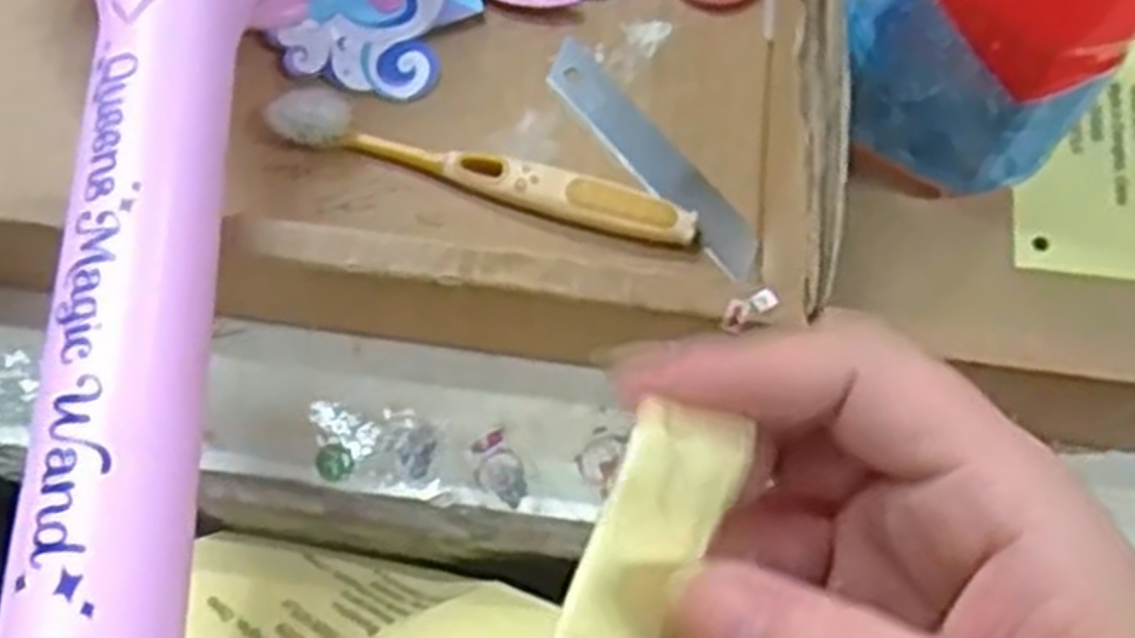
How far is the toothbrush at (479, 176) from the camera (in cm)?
38.6
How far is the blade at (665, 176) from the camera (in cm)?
39.6
